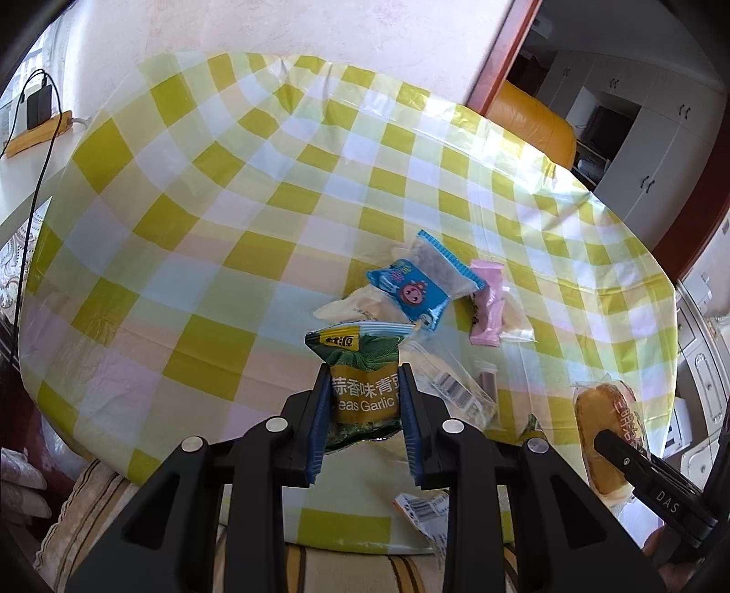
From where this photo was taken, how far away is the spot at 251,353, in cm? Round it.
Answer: 19 centimeters.
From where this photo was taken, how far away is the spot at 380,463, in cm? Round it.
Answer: 16 centimeters.
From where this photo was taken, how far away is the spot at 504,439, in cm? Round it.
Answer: 20 centimeters.
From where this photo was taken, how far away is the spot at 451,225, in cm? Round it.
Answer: 39 centimeters.
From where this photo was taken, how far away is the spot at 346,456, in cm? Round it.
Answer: 16 centimeters.
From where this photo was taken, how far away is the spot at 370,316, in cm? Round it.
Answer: 20 centimeters.
